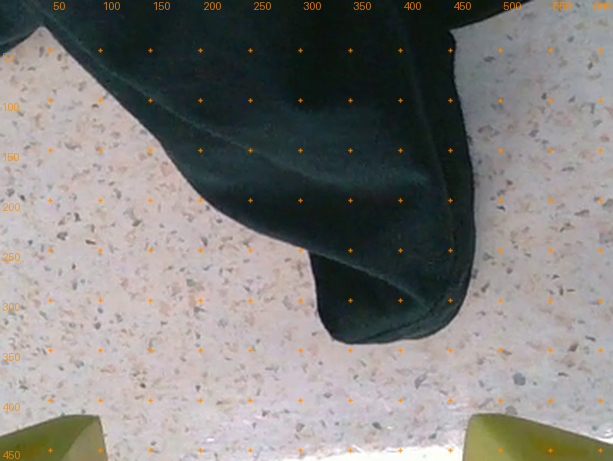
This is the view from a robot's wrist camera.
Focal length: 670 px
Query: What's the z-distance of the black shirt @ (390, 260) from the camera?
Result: 16.2 cm
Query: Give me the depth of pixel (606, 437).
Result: 19.5 cm
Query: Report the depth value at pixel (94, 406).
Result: 24.7 cm
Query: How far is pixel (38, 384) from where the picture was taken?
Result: 25.3 cm
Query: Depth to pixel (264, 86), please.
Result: 12.9 cm
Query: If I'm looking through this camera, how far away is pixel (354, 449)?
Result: 21.9 cm
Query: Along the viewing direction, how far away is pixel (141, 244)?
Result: 22.8 cm
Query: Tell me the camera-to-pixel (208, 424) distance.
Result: 23.4 cm
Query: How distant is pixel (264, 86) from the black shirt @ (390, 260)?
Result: 5.6 cm
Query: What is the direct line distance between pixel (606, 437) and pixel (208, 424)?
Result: 12.5 cm
